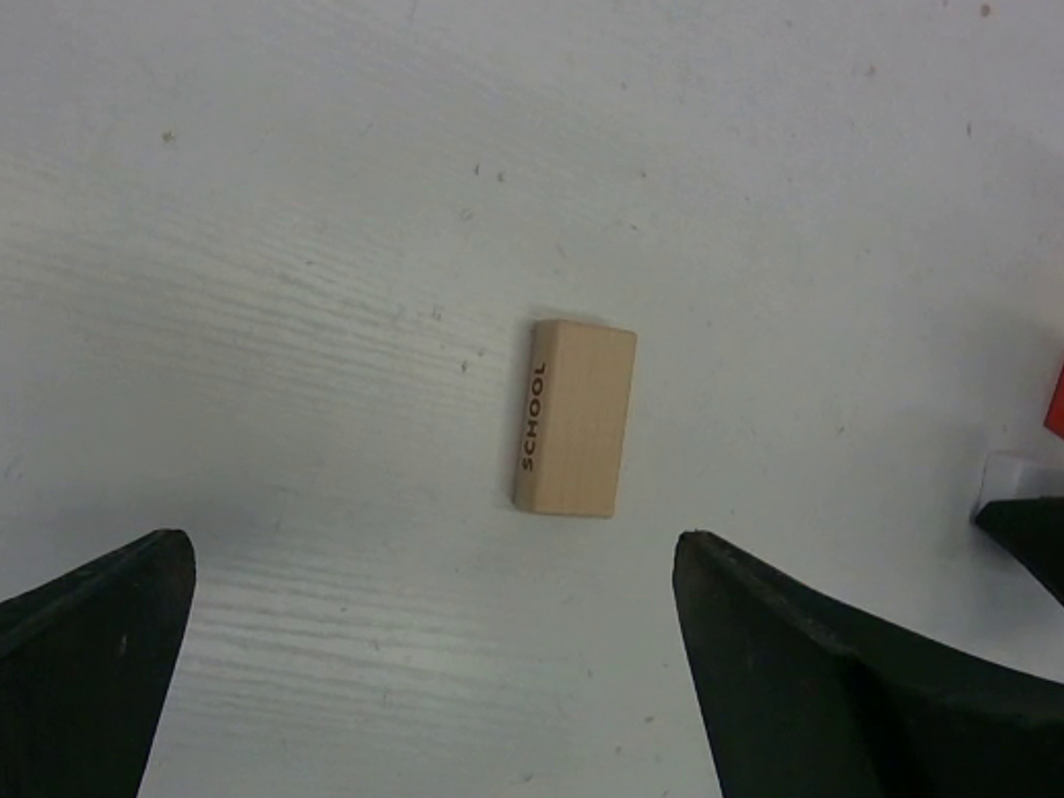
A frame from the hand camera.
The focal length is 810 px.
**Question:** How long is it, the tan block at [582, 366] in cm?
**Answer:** 5.8 cm.

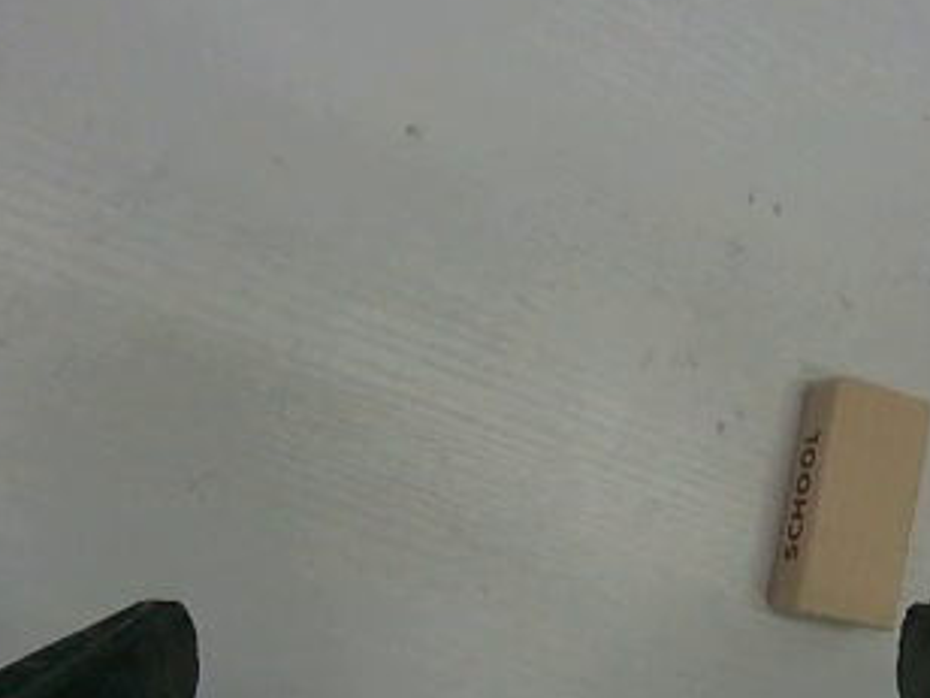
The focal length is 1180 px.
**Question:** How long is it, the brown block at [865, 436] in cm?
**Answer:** 5.9 cm.

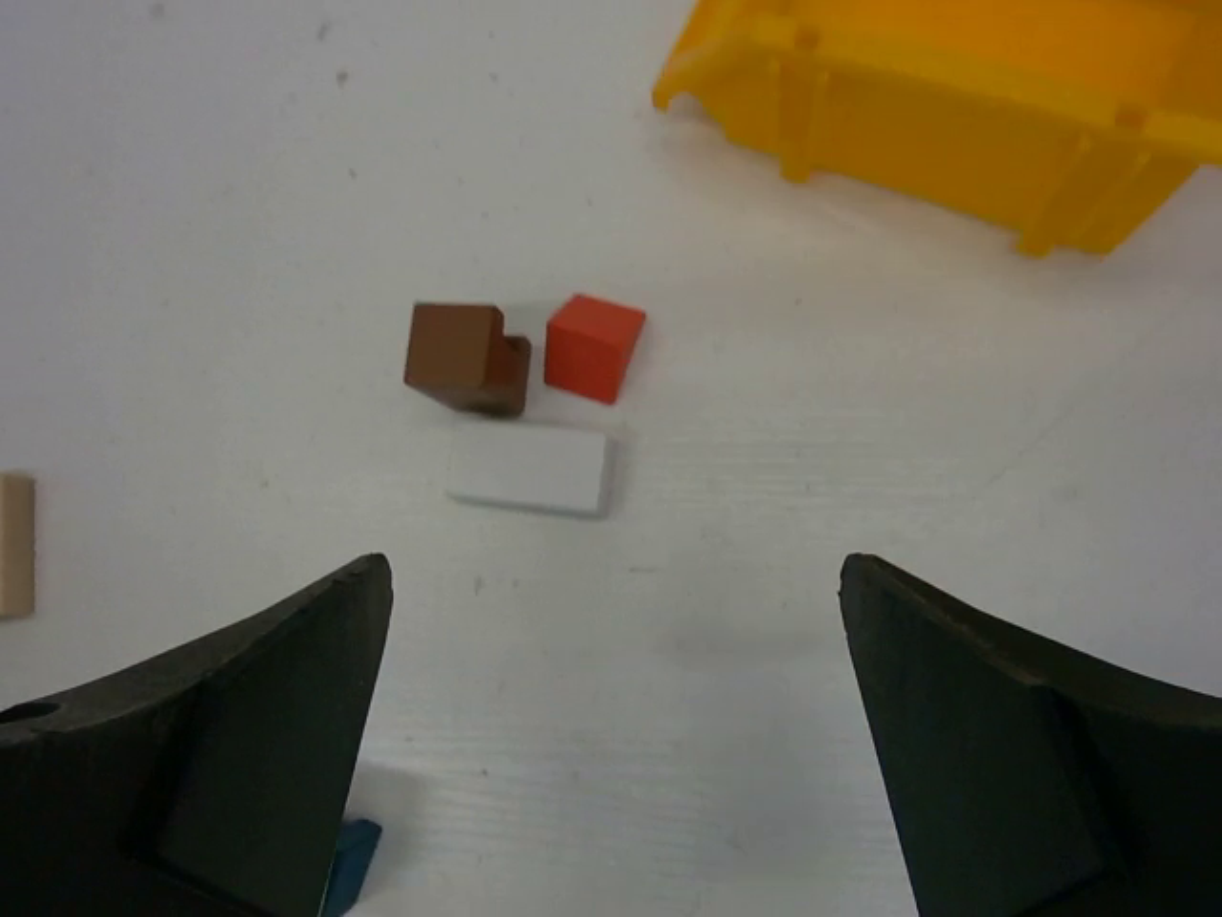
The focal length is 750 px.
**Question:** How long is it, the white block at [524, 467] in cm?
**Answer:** 6.1 cm.

